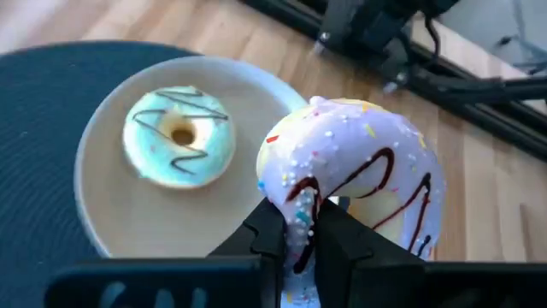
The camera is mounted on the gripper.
- Is the surface at 67,263 located more distant from the camera compared to the pink donut at pixel 359,185?
Options: No | Yes
- Yes
- Is the surface at 54,249 located more distant from the camera compared to the surface at 278,201?
Options: Yes | No
- Yes
- Is the pale-green donut at pixel 179,136 located more distant from the camera compared to the surface at 349,253?
Options: Yes | No
- Yes
- Is the surface at 28,48 located more distant from the camera compared to the surface at 506,166?
Options: No | Yes
- No
- Next, the distance between the pink donut at pixel 359,185 and the pale-green donut at pixel 179,136.
Options: 74cm | 16cm | 8cm | 35cm
- 16cm
- what is distance of the surface at 464,153 to the camera
Options: 85cm | 40cm | 182cm | 388cm
- 40cm
- How far off is the surface at 464,153 from the surface at 28,48?
Options: 53cm | 24cm
- 53cm
- Give me the direct distance from the surface at 506,166 to the surface at 67,263.
Options: 107cm | 29cm | 207cm | 55cm
- 55cm
